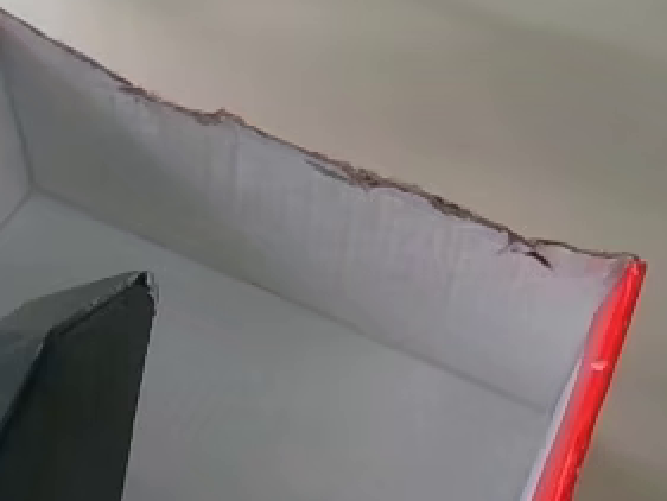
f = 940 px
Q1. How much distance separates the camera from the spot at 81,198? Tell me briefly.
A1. 29.3 cm from the camera.

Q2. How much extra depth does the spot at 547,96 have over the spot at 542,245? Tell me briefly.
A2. Estimated 14.1 cm.

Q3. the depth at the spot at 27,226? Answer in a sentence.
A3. It's about 29.6 cm away.

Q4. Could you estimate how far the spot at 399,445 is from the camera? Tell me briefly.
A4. Roughly 26.3 cm.

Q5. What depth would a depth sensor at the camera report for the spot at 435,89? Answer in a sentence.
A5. That's 35.4 cm.

